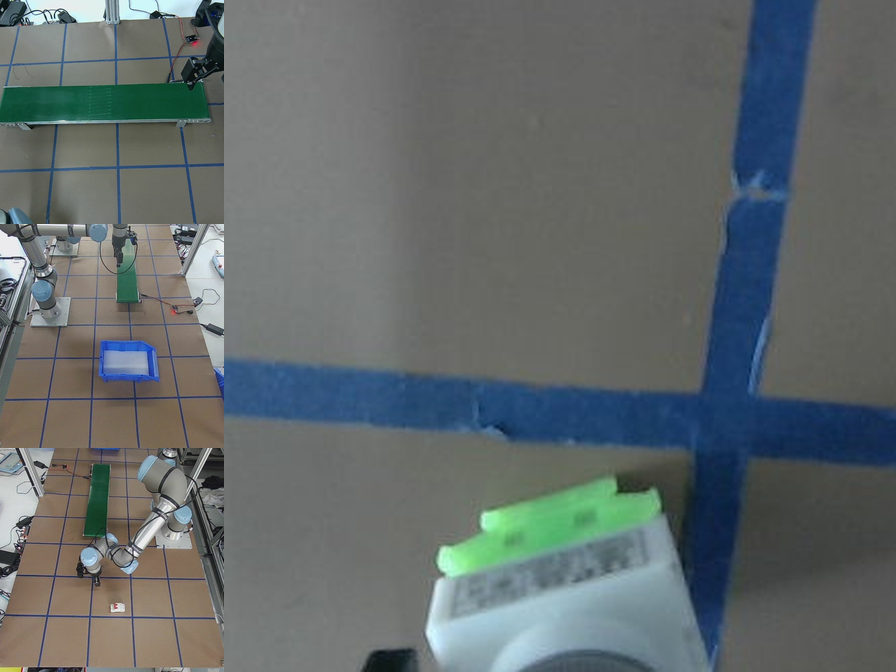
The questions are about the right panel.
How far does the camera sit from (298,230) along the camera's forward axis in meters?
0.15

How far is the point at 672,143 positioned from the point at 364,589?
0.09 metres

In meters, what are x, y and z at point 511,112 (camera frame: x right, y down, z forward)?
(-0.007, -0.035, 0.147)

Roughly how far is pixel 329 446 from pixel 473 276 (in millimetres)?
38

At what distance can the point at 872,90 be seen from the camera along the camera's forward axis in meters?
0.15

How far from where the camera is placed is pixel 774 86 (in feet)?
0.48

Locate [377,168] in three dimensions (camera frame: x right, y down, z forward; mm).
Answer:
(-28, -26, 148)

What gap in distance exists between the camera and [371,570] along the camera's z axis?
165 mm

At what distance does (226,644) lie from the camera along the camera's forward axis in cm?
16.8

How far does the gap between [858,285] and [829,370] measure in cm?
1.5

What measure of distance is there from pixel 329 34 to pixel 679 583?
0.316 ft

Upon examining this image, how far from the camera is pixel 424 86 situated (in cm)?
14.5

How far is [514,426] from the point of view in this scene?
0.16m

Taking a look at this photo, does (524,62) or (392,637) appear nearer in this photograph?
(524,62)

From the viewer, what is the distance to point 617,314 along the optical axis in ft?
0.51

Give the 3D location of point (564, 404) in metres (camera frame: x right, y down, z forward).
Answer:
(0.001, 0.011, 0.159)

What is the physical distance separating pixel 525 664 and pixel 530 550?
1.03 inches

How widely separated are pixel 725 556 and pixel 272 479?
0.261 feet

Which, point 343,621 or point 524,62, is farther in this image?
point 343,621

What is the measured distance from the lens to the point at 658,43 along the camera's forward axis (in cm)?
14.5
